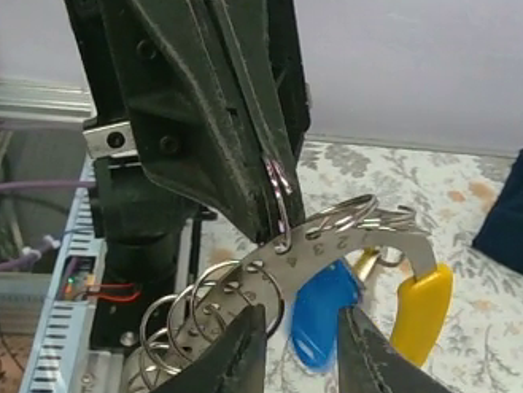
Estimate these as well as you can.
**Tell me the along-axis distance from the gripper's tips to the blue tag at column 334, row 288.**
around 0.6 inches

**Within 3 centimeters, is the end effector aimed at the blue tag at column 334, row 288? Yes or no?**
yes

